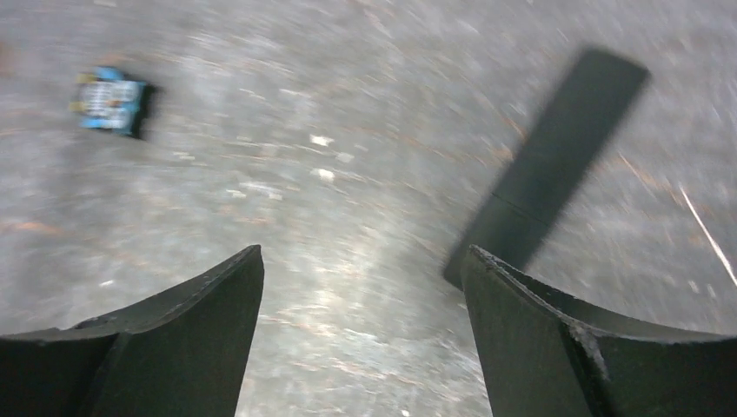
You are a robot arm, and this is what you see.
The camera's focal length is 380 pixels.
I want to know how far the spot at pixel column 335, row 265 is from the spot at pixel column 235, row 347. (Unit: centimeters) Round it.
14 cm.

From the camera's point of view, which is nearer: the spot at pixel column 695, row 37 or the spot at pixel column 189, row 102?
The spot at pixel column 695, row 37.

Can you tell how far the spot at pixel column 235, row 347 is from the camera? (Unit: centimeters) Round it.
12 cm.

Estimate the camera's range to the spot at pixel column 708, row 393. (Unit: centimeters) Round it.
5 cm.

From where the camera stands, is the spot at pixel column 335, row 265 or the spot at pixel column 55, row 306 closer?
The spot at pixel column 335, row 265.

depth from camera for the spot at pixel column 368, row 378
(Unit: centimeters) Round it.
24 cm.

what is distance between the spot at pixel column 695, row 37 and the spot at pixel column 708, row 393
(Unit: centimeters) Round it.
22 cm.

So how far is the spot at pixel column 55, row 306 from the spot at pixel column 189, row 102? (Unit: centimeters) Round it.
23 cm.

